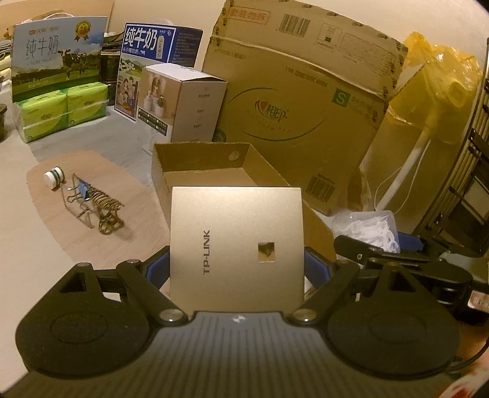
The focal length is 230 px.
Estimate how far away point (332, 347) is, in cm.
4.4
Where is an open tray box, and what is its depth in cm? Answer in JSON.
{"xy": [202, 159], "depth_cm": 45.4}
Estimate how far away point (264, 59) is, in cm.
39.1
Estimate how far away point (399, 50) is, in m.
0.270
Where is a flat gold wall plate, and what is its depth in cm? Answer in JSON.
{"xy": [237, 242], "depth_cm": 13.4}
